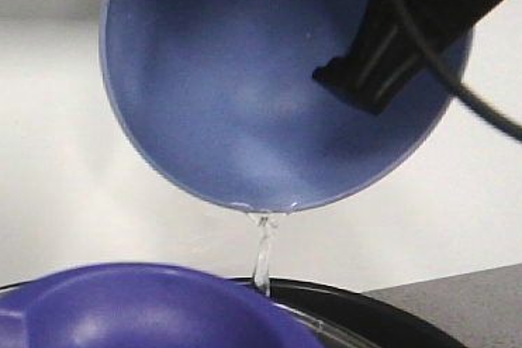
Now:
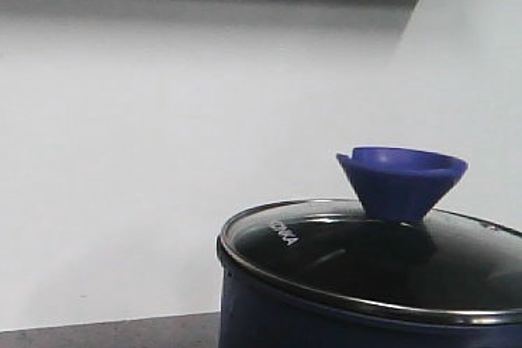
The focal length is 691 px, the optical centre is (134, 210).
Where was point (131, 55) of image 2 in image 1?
[19, 62]
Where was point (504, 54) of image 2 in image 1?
hidden
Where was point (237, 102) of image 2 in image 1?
hidden
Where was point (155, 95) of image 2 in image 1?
[50, 107]
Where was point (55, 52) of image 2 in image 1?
out of view
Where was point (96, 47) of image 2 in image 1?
out of view
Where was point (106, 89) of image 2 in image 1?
out of view
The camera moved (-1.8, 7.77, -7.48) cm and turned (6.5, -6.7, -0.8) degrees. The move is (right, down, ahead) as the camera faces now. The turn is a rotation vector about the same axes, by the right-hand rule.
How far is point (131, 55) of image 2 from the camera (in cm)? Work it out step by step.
In image 1: (19, 62)
Lens distortion: small
Without the rotation = (19, 62) rotated by (-6.5, 6.7, 0.8) degrees = (104, 143)
Disparity in y = 143 - 55 = 88 px
Pixels from centre = 143 - 210 = -67 px
Depth = (focal length * move down - pixels from centre * move ahead) / disparity = (691 * 7.77 - (-67) * (-7.48)) / 88 = (5369.07 - 501.16) / 88 = 4867.91 / 88 = 55.3 cm
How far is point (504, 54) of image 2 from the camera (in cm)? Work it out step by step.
In image 1: hidden, so can't triangulate
Depth by eye ~ 64.9 cm
